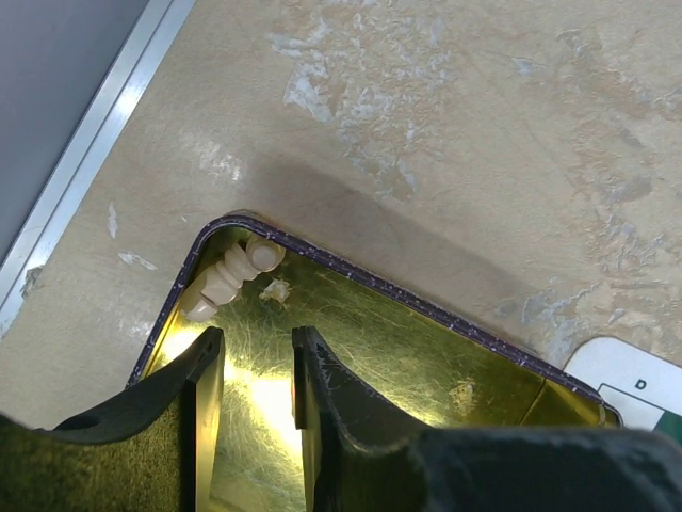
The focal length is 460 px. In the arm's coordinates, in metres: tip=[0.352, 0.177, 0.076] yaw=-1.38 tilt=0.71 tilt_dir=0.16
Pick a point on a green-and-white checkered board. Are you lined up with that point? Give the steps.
Green-and-white checkered board: at (671, 402)
Spot straight below the gripper: (266, 301)
Error right in the image ≈ 0.199 m
Error up in the image ≈ -0.053 m
Image right, in the arm's axes = (cos(yaw), sin(yaw)) = (cos(-1.38), sin(-1.38)) = (0.190, -0.982)
Image up, in the arm's axes = (-sin(yaw), cos(yaw)) = (0.982, 0.190)
Move = error right × image right + error up × image up = 0.199 × (0.190, -0.982) + (-0.053) × (0.982, 0.190) = (-0.014, -0.205) m
Target = tip + move = (0.352, 0.177) + (-0.014, -0.205) = (0.338, -0.028) m
Length of the move = √((-0.014)² + (-0.205)²) = 0.205 m
Lined up (within 0.02 m)? 0.205 ≥ 0.02, so no
